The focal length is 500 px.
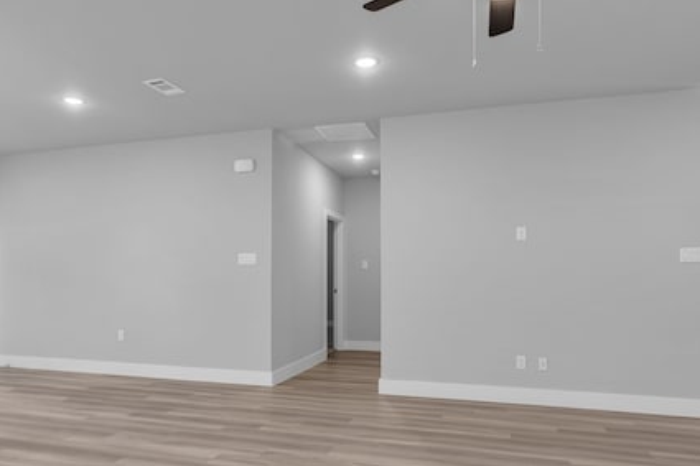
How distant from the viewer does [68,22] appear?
3.24 meters

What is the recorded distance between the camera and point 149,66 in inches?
156

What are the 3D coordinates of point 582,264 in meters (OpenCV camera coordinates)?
(2.11, 0.30, 4.62)

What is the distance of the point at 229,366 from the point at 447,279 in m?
2.59

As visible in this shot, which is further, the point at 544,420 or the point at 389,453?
the point at 544,420

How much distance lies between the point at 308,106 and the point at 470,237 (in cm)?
199

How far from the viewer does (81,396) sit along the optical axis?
4822mm

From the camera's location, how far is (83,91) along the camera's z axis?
444 centimetres

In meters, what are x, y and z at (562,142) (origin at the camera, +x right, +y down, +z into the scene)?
(1.95, -0.82, 4.75)

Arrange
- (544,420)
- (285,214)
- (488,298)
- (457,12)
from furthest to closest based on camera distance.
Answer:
(285,214) → (488,298) → (544,420) → (457,12)

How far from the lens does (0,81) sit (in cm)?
421

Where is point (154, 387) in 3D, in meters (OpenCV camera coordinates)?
(-2.10, 1.66, 5.21)

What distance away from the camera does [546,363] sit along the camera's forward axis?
4602mm

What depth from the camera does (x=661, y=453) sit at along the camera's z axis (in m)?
3.31

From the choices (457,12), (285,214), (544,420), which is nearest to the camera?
(457,12)

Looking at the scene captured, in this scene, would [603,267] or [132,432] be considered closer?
[132,432]

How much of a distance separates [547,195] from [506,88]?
3.50ft

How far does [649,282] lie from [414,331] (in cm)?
213

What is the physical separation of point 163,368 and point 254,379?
1189mm

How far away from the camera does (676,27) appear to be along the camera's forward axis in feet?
11.1

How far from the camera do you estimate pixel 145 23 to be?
129 inches

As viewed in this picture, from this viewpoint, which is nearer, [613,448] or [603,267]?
[613,448]

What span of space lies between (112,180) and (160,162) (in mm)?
717
